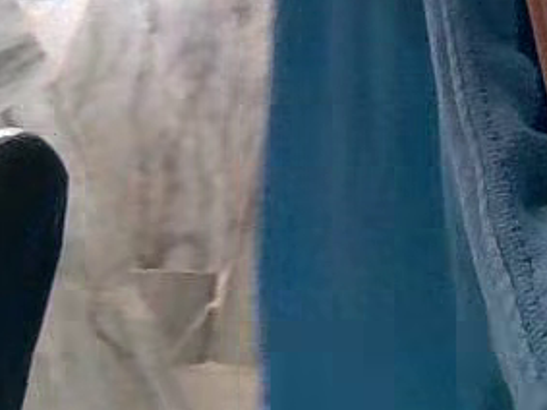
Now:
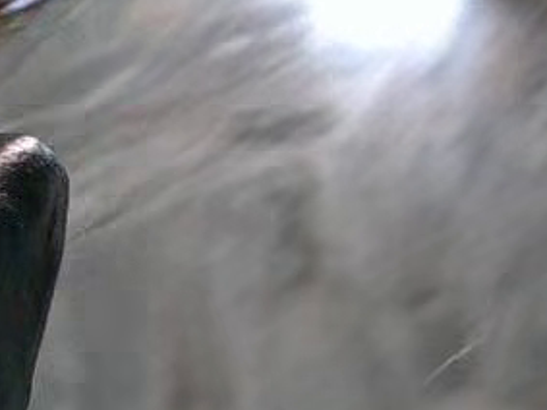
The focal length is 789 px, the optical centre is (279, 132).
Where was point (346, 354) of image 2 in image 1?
[83, 341]
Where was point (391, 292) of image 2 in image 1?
[123, 256]
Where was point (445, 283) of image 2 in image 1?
[180, 233]
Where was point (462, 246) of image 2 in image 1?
[194, 185]
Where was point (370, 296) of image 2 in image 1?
[101, 266]
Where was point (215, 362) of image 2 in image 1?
out of view
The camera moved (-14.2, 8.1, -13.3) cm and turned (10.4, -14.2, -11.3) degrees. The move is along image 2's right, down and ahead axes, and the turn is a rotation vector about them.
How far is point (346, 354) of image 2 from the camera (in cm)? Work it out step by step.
In image 1: (83, 341)
Lens distortion: small
Corrected for the turn = (83, 341) rotated by (-10.4, 14.2, 11.3) degrees = (224, 467)
Disparity in x = 224 − 346 = -122 px
Pixels from centre = 224 − 279 = -55 px
Depth = (focal length × move right − pixels from centre × move ahead) / disparity = (789 × (-14.2) − (-55) × (-13.3)) / (-122) = (-11203.8 − 731.5) / (-122) = -11935.3 / (-122) = 97.8 cm
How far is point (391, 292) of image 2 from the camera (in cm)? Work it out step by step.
In image 1: (123, 256)
Lens distortion: small
Corrected for the turn = (123, 256) rotated by (-10.4, 14.2, 11.3) degrees = (281, 389)
Disparity in x = 281 − 391 = -110 px
Pixels from centre = 281 − 279 = 2 px
Depth = (focal length × move right − pixels from centre × move ahead) / disparity = (789 × (-14.2) − 2 × (-13.3)) / (-110) = (-11203.8 − (-26.6)) / (-110) = -11177.2 / (-110) = 101.6 cm
